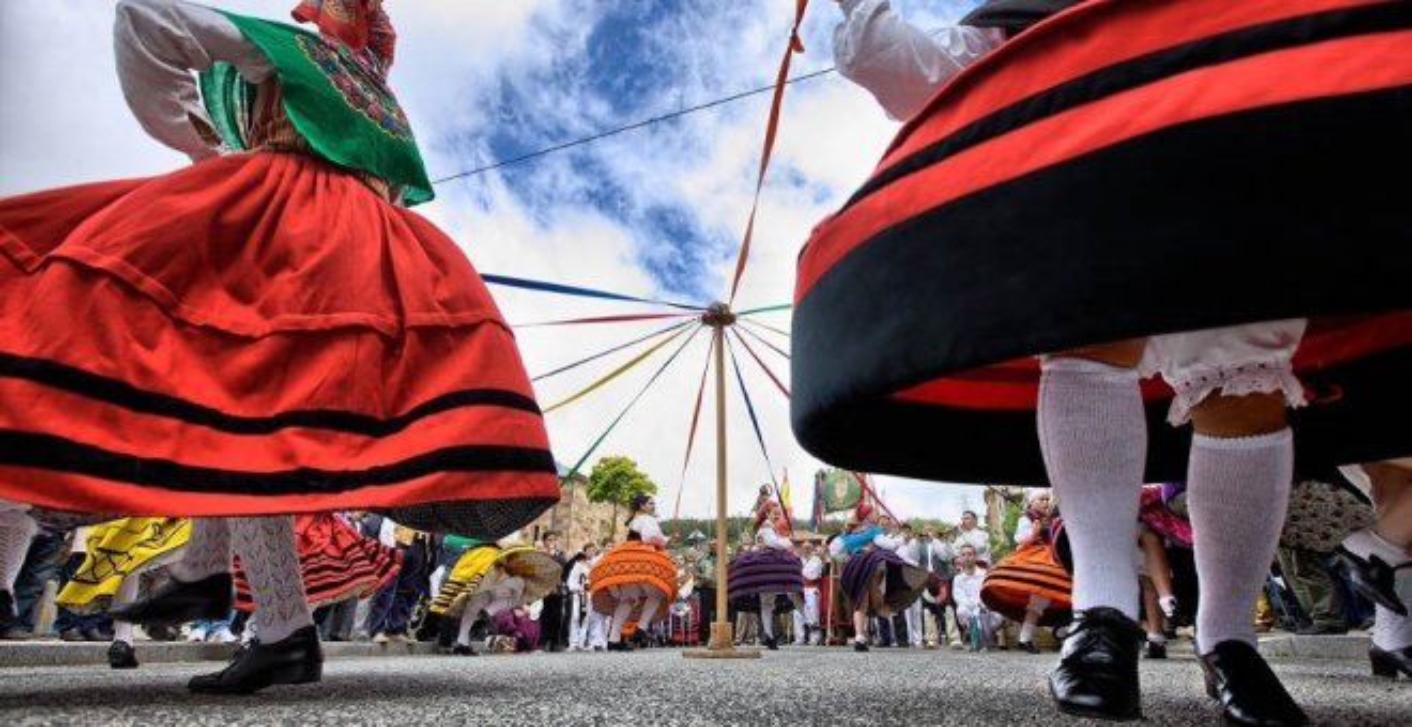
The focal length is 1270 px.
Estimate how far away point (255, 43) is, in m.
2.266
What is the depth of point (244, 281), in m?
2.122
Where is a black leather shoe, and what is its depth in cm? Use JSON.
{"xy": [266, 666], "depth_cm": 218.8}
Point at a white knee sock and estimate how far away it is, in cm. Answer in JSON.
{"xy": [1096, 473], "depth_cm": 184.4}
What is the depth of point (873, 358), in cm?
174.1
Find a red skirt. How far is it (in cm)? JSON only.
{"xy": [332, 563], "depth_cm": 468.5}
